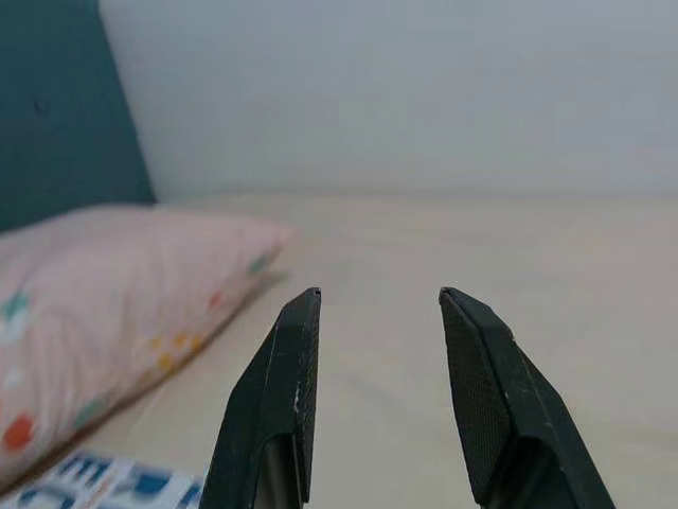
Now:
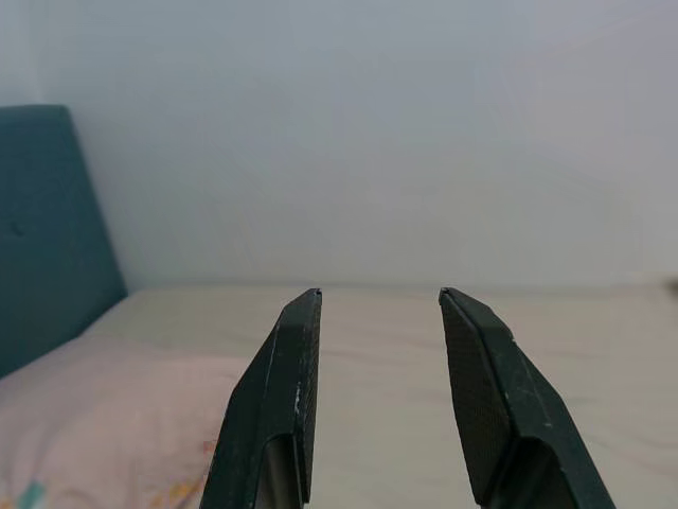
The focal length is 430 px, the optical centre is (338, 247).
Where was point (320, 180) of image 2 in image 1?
[358, 68]
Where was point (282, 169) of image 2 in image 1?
[317, 56]
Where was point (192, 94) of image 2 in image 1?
out of view
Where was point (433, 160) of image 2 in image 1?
[488, 40]
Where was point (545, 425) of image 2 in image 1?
on the gripper
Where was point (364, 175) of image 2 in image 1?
[408, 61]
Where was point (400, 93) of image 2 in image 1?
out of view
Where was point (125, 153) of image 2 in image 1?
[154, 43]
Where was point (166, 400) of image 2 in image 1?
[172, 247]
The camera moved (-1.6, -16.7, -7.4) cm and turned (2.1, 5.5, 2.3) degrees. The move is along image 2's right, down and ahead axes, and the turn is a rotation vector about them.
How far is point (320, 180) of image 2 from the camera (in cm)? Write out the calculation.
In image 1: (358, 68)
Lens distortion: small
Without the rotation = (358, 68) rotated by (-2.1, -5.5, -2.3) degrees = (310, 86)
Disparity in y = 86 - 180 = -94 px
Pixels from centre = 86 - 247 = -161 px
Depth = (focal length * move down - pixels from centre * move ahead) / disparity = (430 * (-16.7) - (-161) * (-7.4)) / (-94) = (-7181 - 1191.4) / (-94) = -8372.4 / (-94) = 89.1 cm
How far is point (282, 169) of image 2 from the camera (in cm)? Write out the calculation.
In image 1: (317, 56)
Lens distortion: small
Without the rotation = (317, 56) rotated by (-2.1, -5.5, -2.3) degrees = (269, 75)
Disparity in y = 75 - 169 = -94 px
Pixels from centre = 75 - 247 = -172 px
Depth = (focal length * move down - pixels from centre * move ahead) / disparity = (430 * (-16.7) - (-172) * (-7.4)) / (-94) = (-7181 - 1272.8) / (-94) = -8453.8 / (-94) = 89.9 cm
